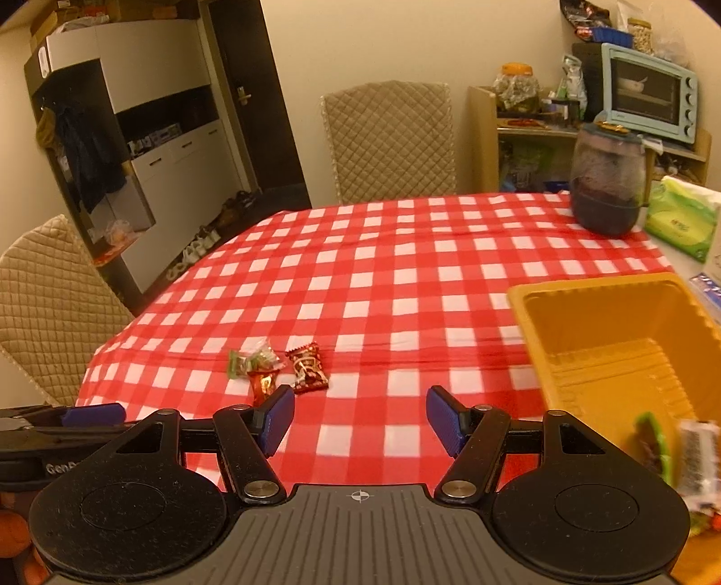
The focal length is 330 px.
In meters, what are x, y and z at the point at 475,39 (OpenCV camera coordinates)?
(0.426, -0.995, 0.879)

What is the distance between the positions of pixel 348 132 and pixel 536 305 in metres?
0.975

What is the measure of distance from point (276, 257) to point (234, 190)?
9.033ft

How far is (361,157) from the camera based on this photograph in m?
1.058

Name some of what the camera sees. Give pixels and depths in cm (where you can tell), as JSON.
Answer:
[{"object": "orange tray", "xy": [585, 328], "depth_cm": 25.9}, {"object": "toaster oven", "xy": [649, 92]}, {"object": "dark lidded jar", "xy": [606, 180], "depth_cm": 35.2}, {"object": "green tissue pack", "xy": [682, 217]}]

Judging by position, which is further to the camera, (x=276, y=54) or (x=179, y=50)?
(x=179, y=50)

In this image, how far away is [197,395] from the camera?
0.318 meters

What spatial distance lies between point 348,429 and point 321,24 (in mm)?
1370

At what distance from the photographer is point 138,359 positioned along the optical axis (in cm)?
36.8

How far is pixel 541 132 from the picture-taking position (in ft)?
2.528

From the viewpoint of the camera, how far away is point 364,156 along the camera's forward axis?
1055mm

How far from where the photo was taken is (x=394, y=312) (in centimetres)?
36.1

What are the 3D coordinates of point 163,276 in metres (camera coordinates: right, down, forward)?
(-1.352, -0.241, 2.056)

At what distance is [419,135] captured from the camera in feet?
3.261

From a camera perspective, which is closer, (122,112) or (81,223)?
(122,112)

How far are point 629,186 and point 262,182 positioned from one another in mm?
3236

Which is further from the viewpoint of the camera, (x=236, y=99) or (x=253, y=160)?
(x=253, y=160)

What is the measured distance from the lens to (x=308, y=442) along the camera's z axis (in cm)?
26.1
